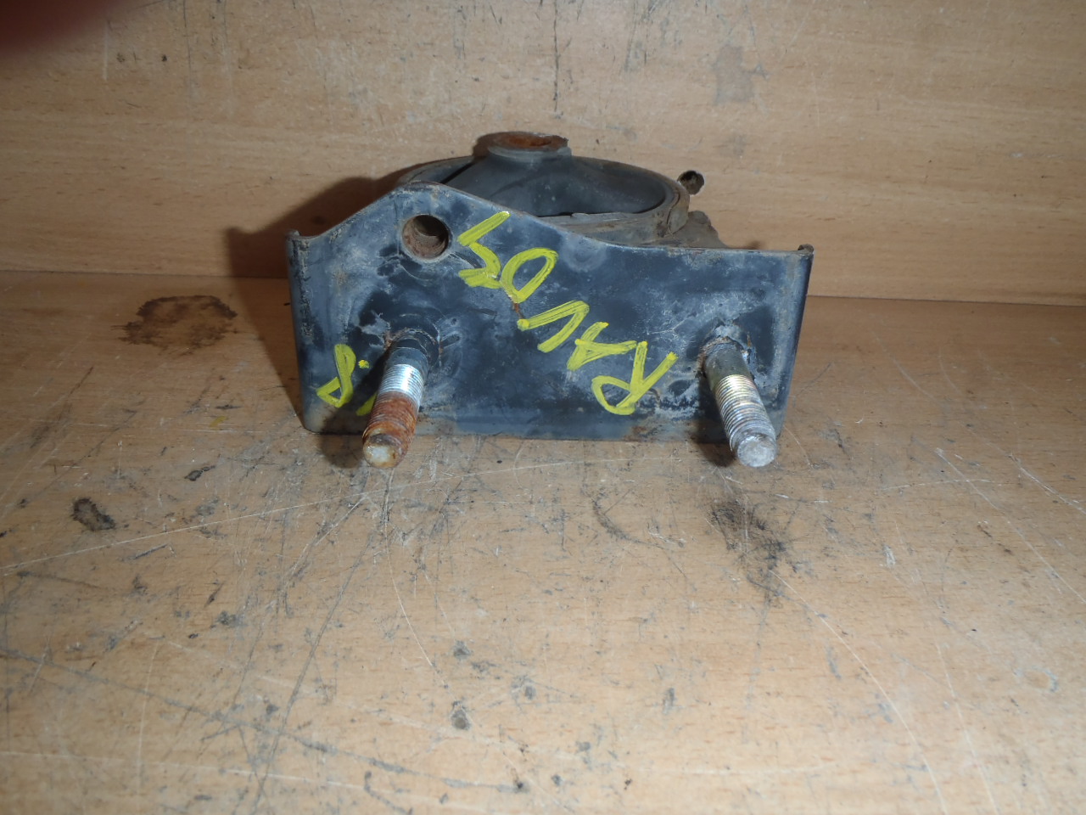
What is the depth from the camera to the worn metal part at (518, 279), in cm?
27.0
